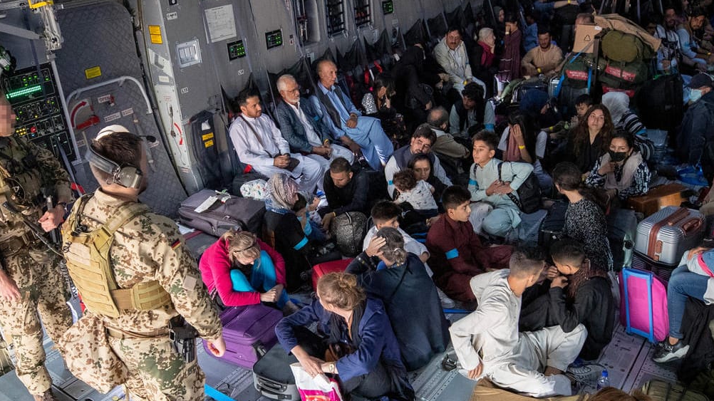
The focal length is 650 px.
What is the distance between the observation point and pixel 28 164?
3837 mm

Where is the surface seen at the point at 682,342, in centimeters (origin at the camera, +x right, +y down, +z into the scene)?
(207, 92, 426)

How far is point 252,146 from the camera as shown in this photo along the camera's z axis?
271 inches

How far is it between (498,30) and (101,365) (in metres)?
10.2

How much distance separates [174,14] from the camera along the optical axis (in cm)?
649

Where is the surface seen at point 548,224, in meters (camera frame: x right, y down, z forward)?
(1.49, 0.20, 5.20)

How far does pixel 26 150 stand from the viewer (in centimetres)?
390

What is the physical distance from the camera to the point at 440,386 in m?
4.29

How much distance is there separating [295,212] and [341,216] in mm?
655

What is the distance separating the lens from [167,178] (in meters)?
6.79

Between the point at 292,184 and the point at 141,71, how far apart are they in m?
2.02

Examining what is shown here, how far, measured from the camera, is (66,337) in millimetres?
3393

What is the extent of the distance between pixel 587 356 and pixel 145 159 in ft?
10.2

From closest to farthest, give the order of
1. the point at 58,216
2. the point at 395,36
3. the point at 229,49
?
the point at 58,216, the point at 229,49, the point at 395,36

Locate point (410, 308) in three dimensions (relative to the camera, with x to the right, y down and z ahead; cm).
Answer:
(33, 70, 418)

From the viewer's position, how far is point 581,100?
23.1ft

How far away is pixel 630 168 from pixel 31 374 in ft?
17.0

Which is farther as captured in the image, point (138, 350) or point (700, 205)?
point (700, 205)

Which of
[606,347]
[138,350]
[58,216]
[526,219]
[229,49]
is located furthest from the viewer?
[229,49]

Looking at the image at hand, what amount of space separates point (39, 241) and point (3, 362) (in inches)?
54.2

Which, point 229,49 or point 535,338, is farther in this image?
point 229,49

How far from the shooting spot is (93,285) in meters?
3.04

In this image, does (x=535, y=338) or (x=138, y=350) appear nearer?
(x=138, y=350)
